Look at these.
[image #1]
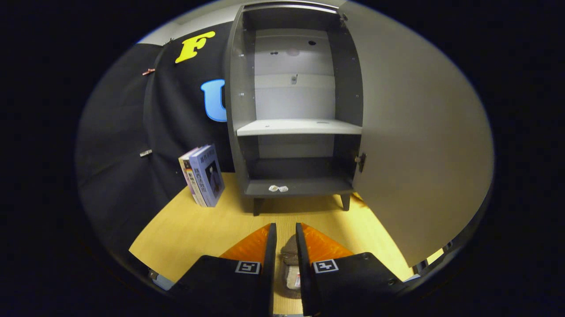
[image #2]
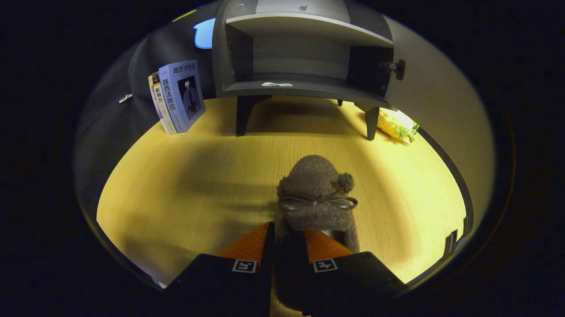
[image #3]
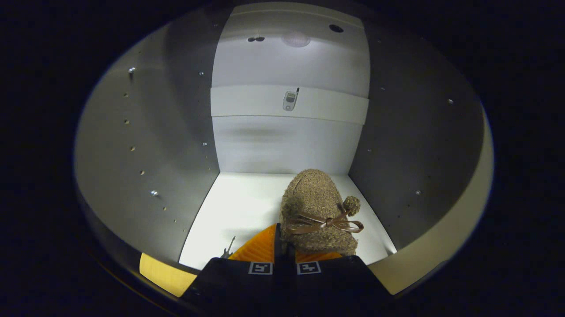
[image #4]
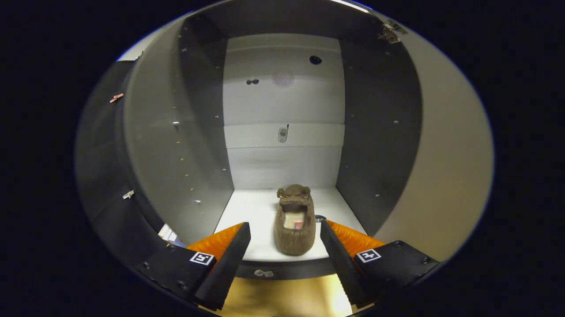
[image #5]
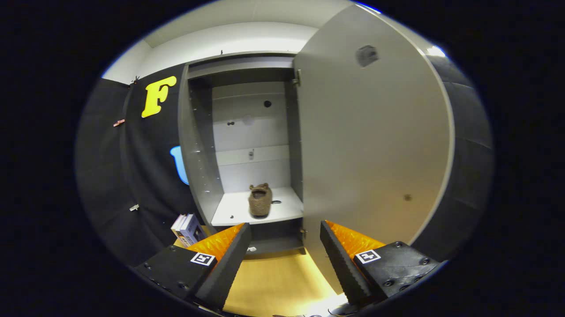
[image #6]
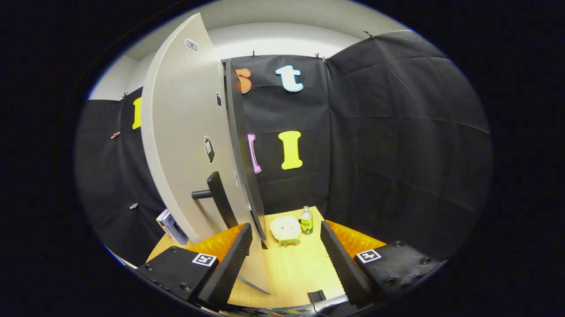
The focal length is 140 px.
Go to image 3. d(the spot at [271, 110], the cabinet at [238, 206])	8.7 in.
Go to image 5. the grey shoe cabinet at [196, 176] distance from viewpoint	14.9 in.
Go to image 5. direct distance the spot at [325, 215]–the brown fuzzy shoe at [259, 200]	8.5 in.
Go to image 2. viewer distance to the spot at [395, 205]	7.2 in.
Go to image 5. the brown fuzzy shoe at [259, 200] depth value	17.5 in.
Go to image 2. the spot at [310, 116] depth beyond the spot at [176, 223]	9.2 in.
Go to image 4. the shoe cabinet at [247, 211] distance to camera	13.7 in.
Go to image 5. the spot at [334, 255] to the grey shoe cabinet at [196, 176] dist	16.8 in.
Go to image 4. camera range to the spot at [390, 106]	6.8 in.
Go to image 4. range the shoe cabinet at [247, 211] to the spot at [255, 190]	4.5 in.
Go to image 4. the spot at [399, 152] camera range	6.6 in.
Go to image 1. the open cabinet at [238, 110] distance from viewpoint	13.2 in.
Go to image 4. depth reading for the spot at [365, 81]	8.9 in.
